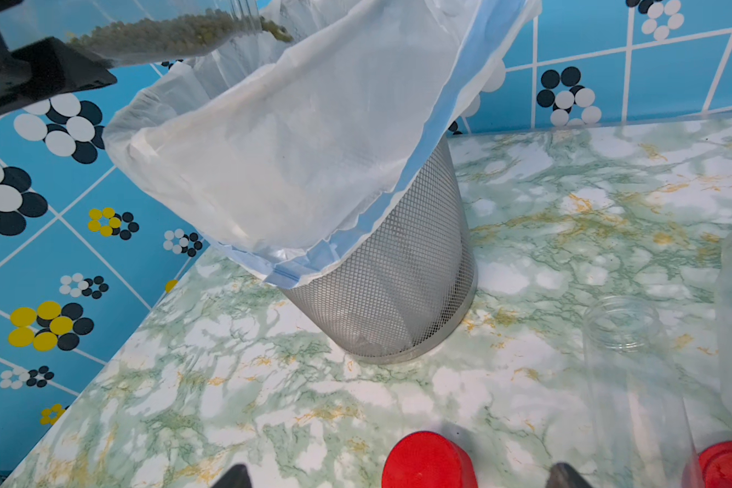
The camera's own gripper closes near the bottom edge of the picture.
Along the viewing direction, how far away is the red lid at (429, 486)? 26.5 centimetres
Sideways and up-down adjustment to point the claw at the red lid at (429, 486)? right 2.7 centimetres and down 15.8 centimetres
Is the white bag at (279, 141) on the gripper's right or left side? left
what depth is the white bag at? 18.3 centimetres
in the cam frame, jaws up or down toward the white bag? up
